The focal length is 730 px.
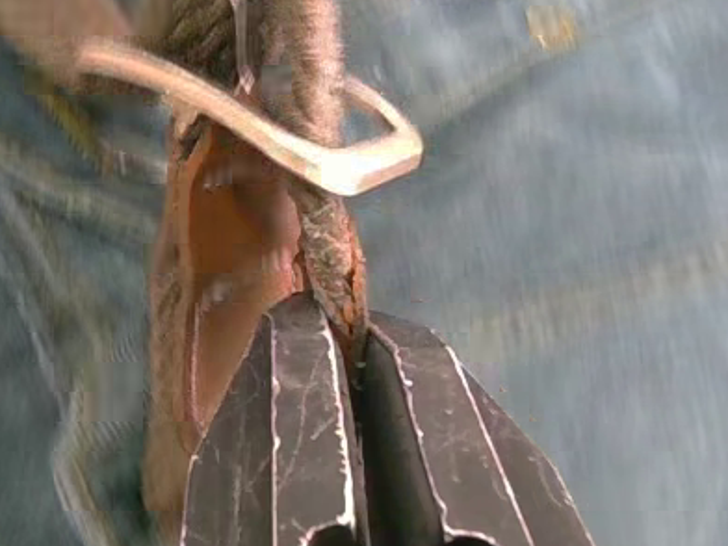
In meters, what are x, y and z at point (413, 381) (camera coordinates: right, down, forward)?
(0.005, 0.011, 0.076)

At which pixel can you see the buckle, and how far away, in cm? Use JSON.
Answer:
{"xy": [255, 123], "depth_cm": 9.2}

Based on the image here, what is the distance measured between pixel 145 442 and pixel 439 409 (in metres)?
0.08

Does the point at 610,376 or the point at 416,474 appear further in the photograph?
the point at 610,376

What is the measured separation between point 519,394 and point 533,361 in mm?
10

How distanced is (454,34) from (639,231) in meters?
0.08

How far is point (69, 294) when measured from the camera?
0.450ft

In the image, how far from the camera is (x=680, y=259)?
226 mm

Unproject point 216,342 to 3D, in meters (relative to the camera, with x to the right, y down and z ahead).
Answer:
(-0.023, 0.011, 0.113)

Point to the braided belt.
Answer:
[236,225]

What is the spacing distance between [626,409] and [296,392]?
5.89 inches

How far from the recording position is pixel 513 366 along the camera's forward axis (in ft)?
0.61

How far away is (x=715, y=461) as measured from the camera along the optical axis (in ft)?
0.69

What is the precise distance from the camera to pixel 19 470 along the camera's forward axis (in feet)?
0.41

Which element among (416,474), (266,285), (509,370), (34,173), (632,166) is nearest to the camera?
(416,474)

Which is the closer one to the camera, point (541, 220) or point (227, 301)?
point (227, 301)

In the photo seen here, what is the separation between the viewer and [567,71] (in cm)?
22.3

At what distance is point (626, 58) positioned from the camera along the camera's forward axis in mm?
238

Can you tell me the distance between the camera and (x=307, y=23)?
0.303 feet
